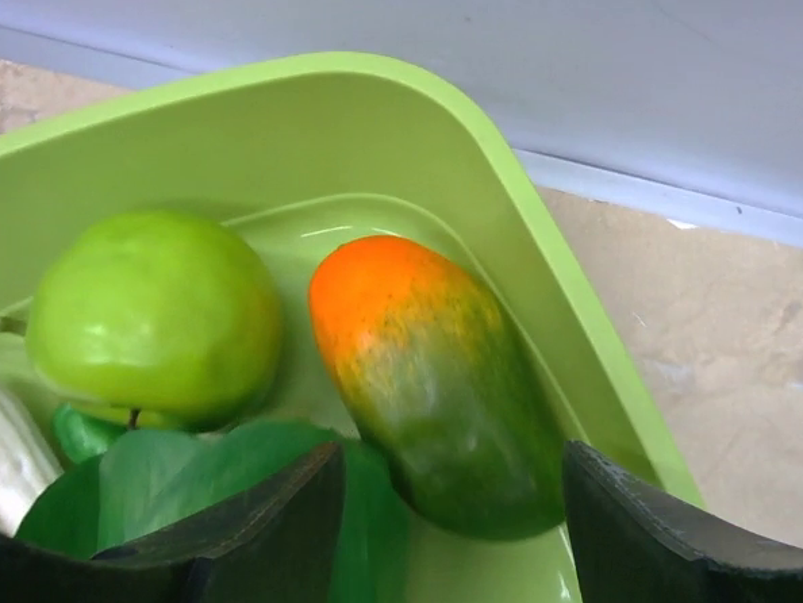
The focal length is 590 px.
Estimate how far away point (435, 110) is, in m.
0.19
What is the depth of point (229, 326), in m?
0.18
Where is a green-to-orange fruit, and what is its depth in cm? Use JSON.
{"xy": [427, 364], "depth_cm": 17.7}
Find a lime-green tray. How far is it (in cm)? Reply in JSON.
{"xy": [325, 148], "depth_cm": 22.0}
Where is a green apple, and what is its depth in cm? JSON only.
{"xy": [153, 340], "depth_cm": 17.2}
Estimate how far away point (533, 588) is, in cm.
21.4
